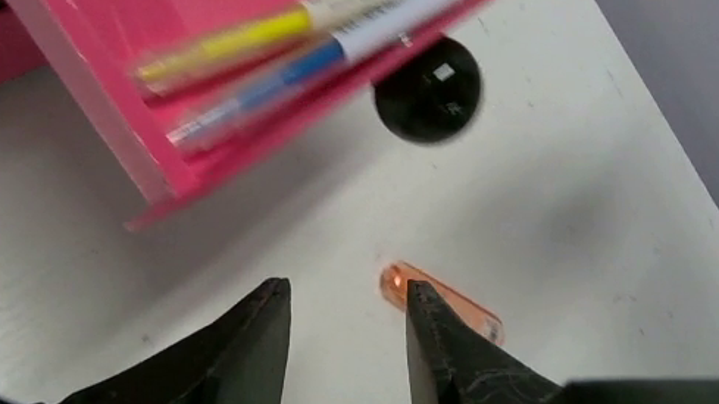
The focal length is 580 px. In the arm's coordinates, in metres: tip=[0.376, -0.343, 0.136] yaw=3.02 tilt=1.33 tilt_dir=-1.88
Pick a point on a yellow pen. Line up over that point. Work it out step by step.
Yellow pen: at (166, 71)
Spot straight below the gripper: (183, 355)
Error right in the picture ≈ -0.056 m
Error up in the picture ≈ 0.035 m
Picture right, in the arm's axes = (cos(yaw), sin(yaw)) = (cos(3.02), sin(3.02)) = (-0.993, 0.121)
Picture up, in the arm's axes = (-sin(yaw), cos(yaw)) = (-0.121, -0.993)
Move = error right * picture right + error up * picture up = -0.056 * (-0.993, 0.121) + 0.035 * (-0.121, -0.993) = (0.051, -0.042) m
Target = tip + move = (0.376, -0.343) + (0.051, -0.042) = (0.427, -0.385) m
Distance to move = sqrt(0.051^2 + (-0.042)^2) = 0.066 m
Already lined up (within 0.02 m)? 0.066 >= 0.02, so no
